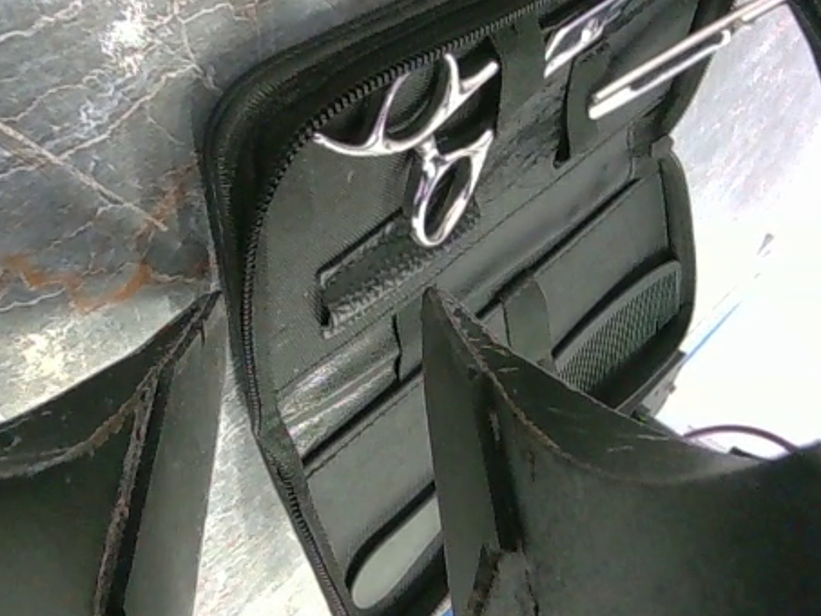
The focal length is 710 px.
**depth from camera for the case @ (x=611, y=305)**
0.292 meters

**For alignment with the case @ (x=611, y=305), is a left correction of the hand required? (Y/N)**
N

